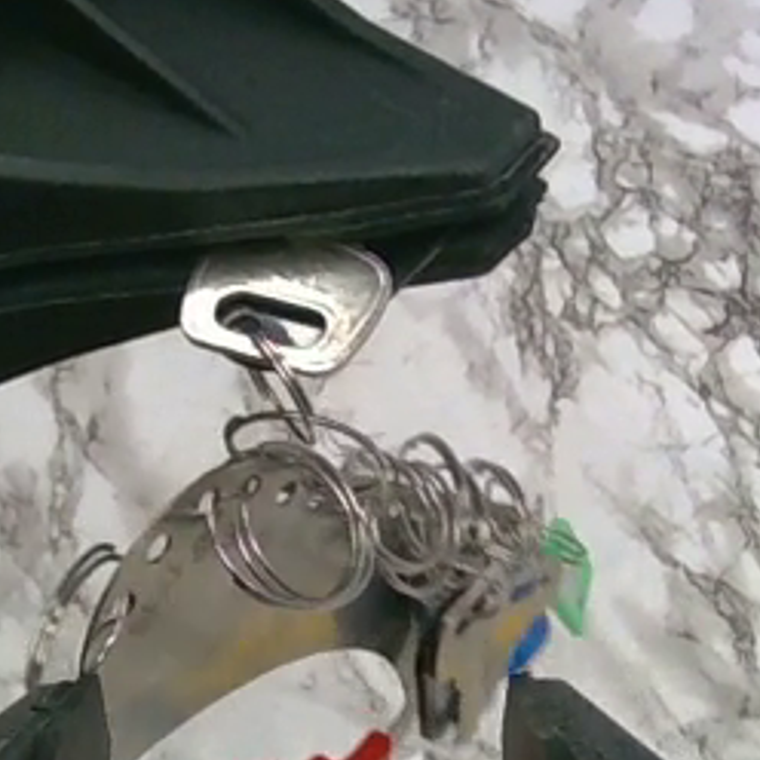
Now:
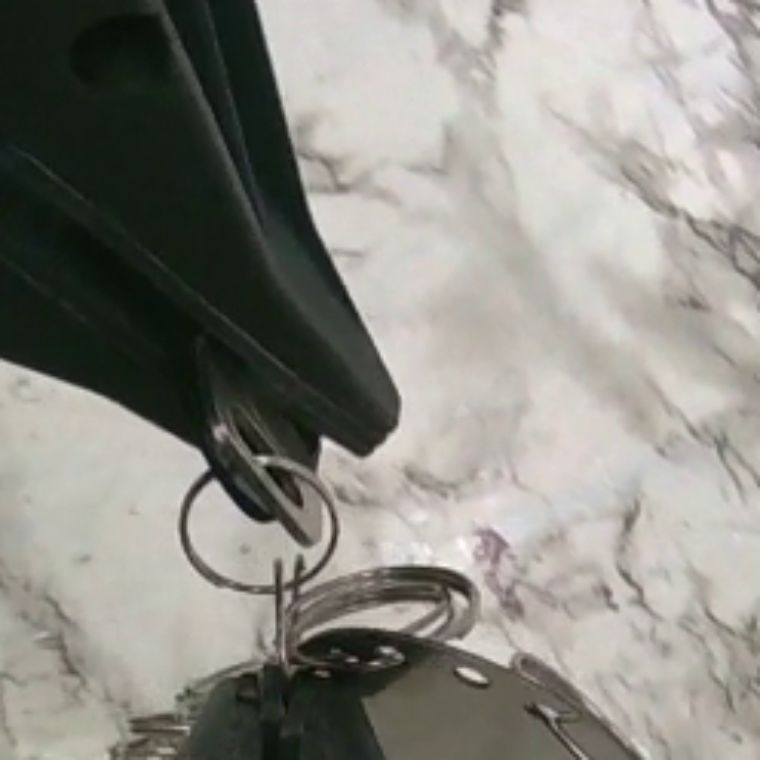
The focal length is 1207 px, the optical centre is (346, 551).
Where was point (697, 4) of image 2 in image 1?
[699, 406]
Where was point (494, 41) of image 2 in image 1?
[552, 419]
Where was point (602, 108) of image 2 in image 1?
[628, 480]
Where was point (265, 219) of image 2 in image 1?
moved
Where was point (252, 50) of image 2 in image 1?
moved
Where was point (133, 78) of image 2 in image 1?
moved
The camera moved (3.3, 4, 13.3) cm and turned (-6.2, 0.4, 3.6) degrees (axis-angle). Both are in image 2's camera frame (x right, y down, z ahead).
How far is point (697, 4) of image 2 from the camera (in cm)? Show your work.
Same point in image 1: (699, 406)
Lens distortion: small
Without the rotation = (699, 406) rotated by (6.2, -0.4, -3.6) degrees = (683, 250)
Shift in y = 250 - 4 = 246 px
Pixels from centre = 250 - 551 = -301 px
Depth = (focal length * move down - pixels from centre * move ahead) / shift = (1207 * 4 - (-301) * 13.3) / 246 = (4828 - (-4003.3)) / 246 = 8831.3 / 246 = 35.9 cm
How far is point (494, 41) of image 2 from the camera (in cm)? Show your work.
Same point in image 1: (552, 419)
Lens distortion: small
Without the rotation = (552, 419) rotated by (6.2, -0.4, -3.6) degrees = (534, 272)
Shift in y = 272 - 41 = 231 px
Pixels from centre = 272 - 551 = -279 px
Depth = (focal length * move down - pixels from centre * move ahead) / shift = (1207 * 4 - (-279) * 13.3) / 231 = (4828 - (-3710.7)) / 231 = 8538.7 / 231 = 37.0 cm
